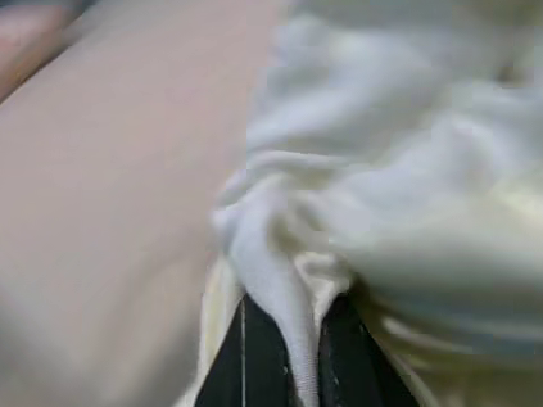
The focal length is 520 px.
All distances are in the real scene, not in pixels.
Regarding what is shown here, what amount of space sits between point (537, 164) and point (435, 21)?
35mm

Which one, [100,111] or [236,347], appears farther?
[100,111]

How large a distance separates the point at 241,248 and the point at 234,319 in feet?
0.05

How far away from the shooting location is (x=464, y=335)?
3.31 inches

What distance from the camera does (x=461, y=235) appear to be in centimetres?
7.9

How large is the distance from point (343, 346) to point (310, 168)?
4.0 centimetres

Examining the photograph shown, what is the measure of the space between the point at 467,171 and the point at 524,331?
0.085 feet

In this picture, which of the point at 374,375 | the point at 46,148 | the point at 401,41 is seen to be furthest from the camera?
the point at 46,148

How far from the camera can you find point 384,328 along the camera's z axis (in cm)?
8.8

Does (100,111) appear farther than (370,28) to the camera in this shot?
Yes

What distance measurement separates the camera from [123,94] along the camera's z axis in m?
0.83

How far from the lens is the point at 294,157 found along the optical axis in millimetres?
107

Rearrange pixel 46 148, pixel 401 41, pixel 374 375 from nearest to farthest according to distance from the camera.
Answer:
pixel 374 375, pixel 401 41, pixel 46 148

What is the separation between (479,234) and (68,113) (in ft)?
2.88

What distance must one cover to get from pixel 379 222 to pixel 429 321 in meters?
0.02

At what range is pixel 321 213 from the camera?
94 mm

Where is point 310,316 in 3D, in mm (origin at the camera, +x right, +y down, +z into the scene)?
(6, 17, 79)

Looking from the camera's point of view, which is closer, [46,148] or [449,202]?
[449,202]

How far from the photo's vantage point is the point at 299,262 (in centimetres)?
8.6

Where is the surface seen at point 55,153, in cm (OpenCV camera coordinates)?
(-33.5, -7.7, 80.0)

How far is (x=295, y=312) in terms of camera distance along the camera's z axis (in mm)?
79

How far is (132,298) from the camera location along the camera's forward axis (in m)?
0.40

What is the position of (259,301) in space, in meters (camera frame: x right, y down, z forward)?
(-0.002, 0.015, 0.082)
